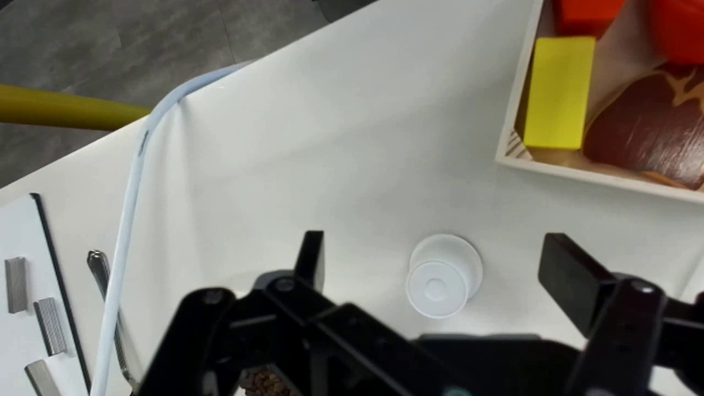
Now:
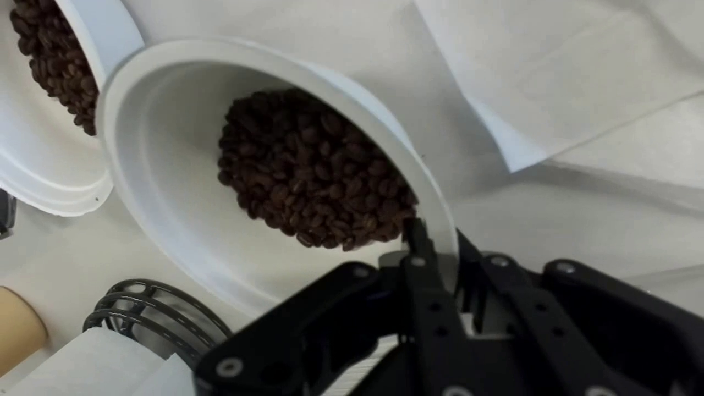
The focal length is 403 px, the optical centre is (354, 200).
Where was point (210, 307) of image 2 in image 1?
out of view
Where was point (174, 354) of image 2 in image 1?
out of view
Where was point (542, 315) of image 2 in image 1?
on the gripper
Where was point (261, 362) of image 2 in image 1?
on the gripper
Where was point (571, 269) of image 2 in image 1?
on the gripper
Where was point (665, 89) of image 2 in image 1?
out of view
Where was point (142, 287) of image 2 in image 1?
out of view
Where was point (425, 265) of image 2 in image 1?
on the gripper
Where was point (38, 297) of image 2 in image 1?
out of view
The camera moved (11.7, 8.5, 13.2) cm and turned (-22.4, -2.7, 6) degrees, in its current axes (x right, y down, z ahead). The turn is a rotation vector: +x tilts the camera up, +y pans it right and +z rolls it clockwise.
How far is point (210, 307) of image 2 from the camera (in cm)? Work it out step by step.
In image 1: out of view, so can't triangulate
Depth by eye ≈ 31.5 cm
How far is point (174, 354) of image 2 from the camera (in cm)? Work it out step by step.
In image 1: out of view, so can't triangulate
Depth by eye ≈ 28.3 cm
